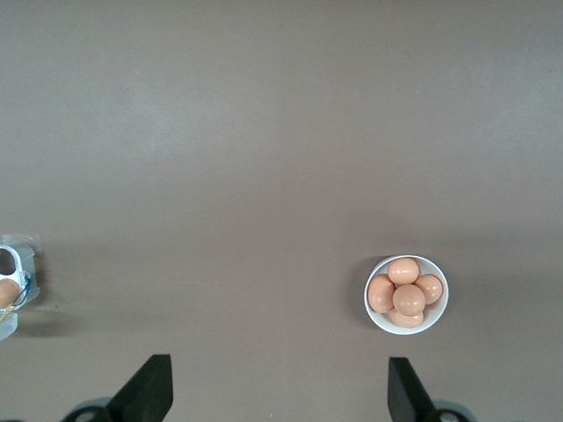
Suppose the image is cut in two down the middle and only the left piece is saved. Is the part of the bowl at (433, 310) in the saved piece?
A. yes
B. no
B.
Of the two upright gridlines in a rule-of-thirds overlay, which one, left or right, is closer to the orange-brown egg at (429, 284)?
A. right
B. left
A.
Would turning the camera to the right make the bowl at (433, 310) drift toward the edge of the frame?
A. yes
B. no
B.
